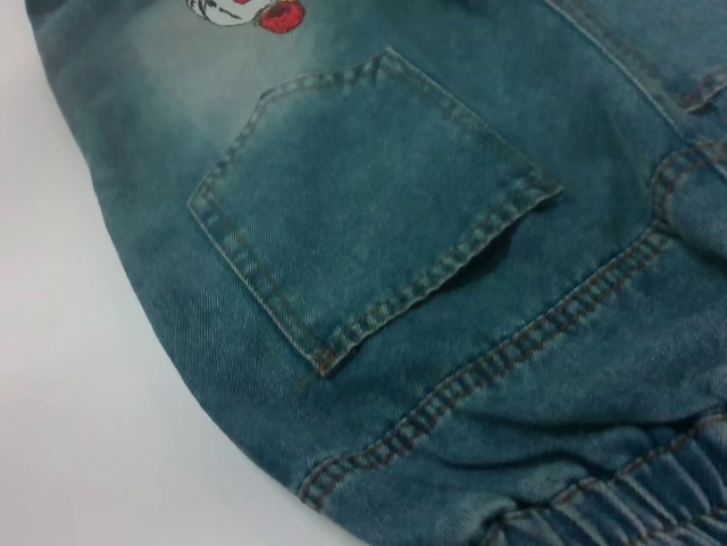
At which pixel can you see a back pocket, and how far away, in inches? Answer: 364,192, 11.6 in
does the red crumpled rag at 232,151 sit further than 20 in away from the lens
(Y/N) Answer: not visible
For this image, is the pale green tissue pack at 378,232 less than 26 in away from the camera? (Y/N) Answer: can't see any pale green tissue pack
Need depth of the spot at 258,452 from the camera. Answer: 9.5 in
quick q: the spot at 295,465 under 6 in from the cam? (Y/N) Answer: N
